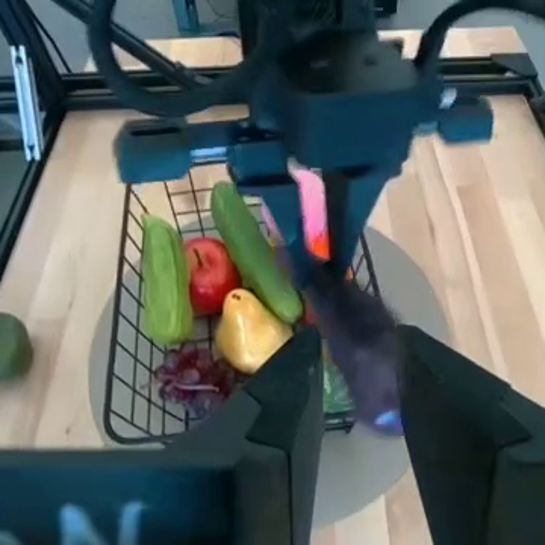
Seen from the wrist camera, should the robot steer its gripper right or left to retreat from the smooth green cucumber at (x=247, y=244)?
Answer:
right
From the viewpoint of someone looking back toward the camera, is the basket at (x=144, y=418) on their right or left?
Answer:
right
Would a rightward sideways sweep of the gripper, in the camera's view, be the direction that could clip the smooth green cucumber?
Answer:
no
